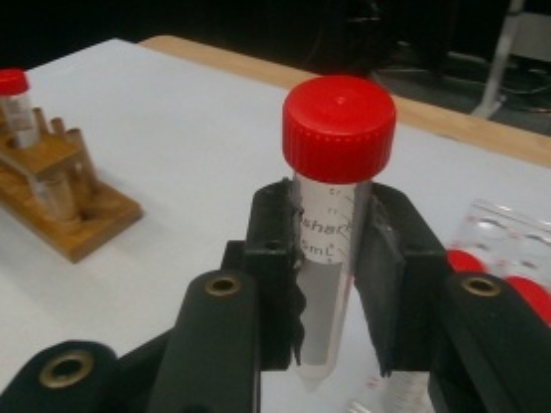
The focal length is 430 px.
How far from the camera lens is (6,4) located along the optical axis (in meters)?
1.102

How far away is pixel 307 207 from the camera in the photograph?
78 millimetres

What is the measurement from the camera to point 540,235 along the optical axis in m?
0.235

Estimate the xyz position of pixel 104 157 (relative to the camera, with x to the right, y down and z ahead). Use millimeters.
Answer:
(-173, -49, 438)

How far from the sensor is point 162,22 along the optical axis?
159.4 cm

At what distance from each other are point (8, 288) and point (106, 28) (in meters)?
1.293

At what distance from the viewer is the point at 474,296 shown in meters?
0.067

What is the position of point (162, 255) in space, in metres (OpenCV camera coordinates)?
(-0.086, 0.037, 0.331)

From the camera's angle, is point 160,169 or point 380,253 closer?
point 380,253

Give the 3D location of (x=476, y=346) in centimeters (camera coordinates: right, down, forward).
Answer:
(2.7, 1.9, 5.7)

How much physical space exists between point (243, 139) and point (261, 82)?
0.183 metres

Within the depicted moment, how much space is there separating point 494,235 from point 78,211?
0.958 feet

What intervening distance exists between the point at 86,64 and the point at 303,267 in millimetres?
644

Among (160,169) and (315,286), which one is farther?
(160,169)

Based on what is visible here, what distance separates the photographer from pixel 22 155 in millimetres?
289

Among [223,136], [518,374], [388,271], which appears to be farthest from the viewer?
[223,136]

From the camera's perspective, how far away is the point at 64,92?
1.825 feet

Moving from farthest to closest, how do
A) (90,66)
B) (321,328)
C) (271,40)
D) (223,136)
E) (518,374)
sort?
(271,40) → (90,66) → (223,136) → (321,328) → (518,374)

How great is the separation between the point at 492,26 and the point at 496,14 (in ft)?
0.175

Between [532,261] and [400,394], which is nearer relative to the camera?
[400,394]

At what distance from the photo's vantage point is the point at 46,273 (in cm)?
32.2

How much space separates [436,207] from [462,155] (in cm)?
8.8

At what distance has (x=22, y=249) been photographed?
13.47 inches
